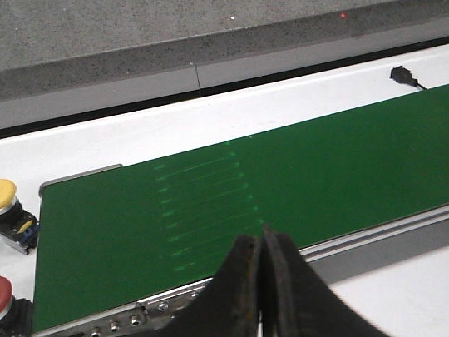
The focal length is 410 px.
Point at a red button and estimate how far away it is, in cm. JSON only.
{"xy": [2, 288], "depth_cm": 31.1}
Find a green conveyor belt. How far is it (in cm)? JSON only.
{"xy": [131, 232], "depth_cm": 34.6}
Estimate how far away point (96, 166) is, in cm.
50.0
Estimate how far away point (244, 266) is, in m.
0.10
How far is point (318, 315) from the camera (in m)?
0.07
